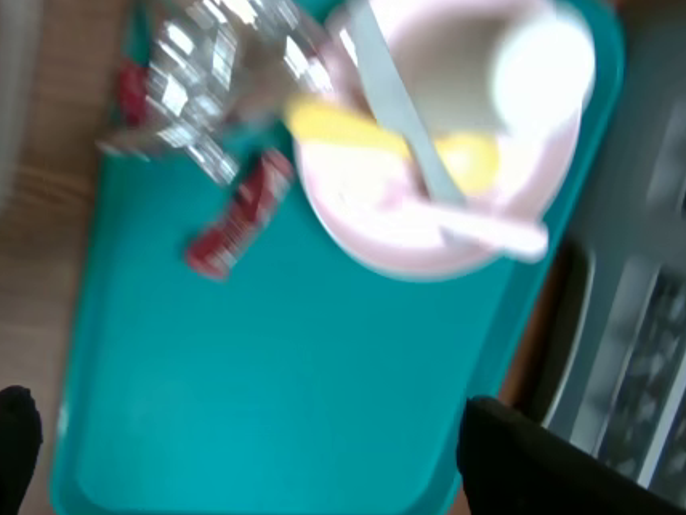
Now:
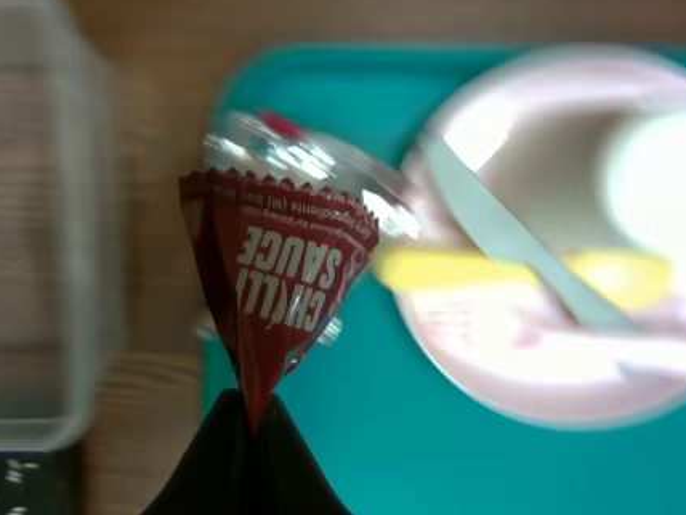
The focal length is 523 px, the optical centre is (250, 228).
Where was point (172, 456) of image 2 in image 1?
[48, 276]
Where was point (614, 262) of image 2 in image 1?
[465, 149]
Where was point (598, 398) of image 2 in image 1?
[427, 258]
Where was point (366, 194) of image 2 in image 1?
[289, 41]
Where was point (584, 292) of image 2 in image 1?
[440, 169]
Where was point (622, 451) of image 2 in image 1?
[430, 303]
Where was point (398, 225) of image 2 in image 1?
[311, 77]
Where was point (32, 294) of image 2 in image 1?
out of view
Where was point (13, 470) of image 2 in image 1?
out of view
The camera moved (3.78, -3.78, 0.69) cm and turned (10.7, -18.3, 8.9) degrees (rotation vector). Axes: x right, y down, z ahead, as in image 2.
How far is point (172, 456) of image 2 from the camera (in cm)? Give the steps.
In image 1: (48, 276)
Lens distortion: small
Without the rotation = (48, 276) rotated by (-10.7, 18.3, -8.9) degrees = (237, 389)
Disparity in y = 389 - 456 = -67 px
Pixels from centre = 389 - 228 = 161 px
Depth = (focal length * move down - pixels from centre * move ahead) / disparity = (523 * (-3.78) - 161 * 0.69) / (-67) = (-1976.94 - 111.09) / (-67) = -2088.03 / (-67) = 31.2 cm
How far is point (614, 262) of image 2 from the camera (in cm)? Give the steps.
In image 1: (465, 149)
Lens distortion: small
Without the rotation = (465, 149) rotated by (-10.7, 18.3, -8.9) degrees = (680, 188)
Disparity in y = 188 - 262 = -74 px
Pixels from centre = 188 - 228 = -40 px
Depth = (focal length * move down - pixels from centre * move ahead) / disparity = (523 * (-3.78) - (-40) * 0.69) / (-74) = (-1976.94 - (-27.6)) / (-74) = -1949.34 / (-74) = 26.3 cm
